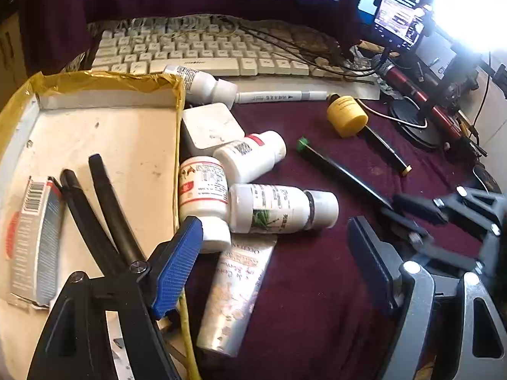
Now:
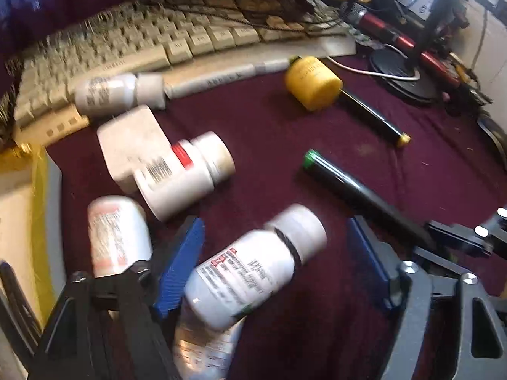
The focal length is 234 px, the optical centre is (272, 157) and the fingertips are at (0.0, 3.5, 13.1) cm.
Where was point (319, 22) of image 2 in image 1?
[355, 69]
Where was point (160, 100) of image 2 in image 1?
[231, 101]
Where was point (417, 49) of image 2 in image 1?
[430, 103]
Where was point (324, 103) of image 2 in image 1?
[351, 132]
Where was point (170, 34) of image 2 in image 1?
[242, 52]
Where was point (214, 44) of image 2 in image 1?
[275, 69]
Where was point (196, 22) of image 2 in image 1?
[263, 48]
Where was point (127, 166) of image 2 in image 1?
[210, 141]
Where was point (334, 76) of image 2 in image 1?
[363, 113]
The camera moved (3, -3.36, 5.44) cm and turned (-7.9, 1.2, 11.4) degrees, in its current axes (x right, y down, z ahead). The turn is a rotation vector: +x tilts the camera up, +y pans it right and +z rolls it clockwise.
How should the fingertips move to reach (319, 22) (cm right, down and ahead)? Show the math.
In image 1: (355, 69)
Lens distortion: too large to triangulate
Estimated depth ≈ 26.3 cm
Right of the camera ≈ 6.1 cm
Down from the camera ≈ -17.6 cm
From the fingertips = (right, down, depth) − fingertips = (6.1, -17.6, 26.3) − (0.0, 3.5, 13.1) = (6.1, -21.1, 13.2) cm
Would closing now pinch that exact spot? no
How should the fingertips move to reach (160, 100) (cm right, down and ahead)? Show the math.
In image 1: (231, 101)
Lens distortion: too large to triangulate
Estimated depth ≈ 16.9 cm
Right of the camera ≈ -9.0 cm
Down from the camera ≈ -4.7 cm
From the fingertips = (right, down, depth) − fingertips = (-9.0, -4.7, 16.9) − (0.0, 3.5, 13.1) = (-9.0, -8.2, 3.8) cm
Would closing now pinch that exact spot? no
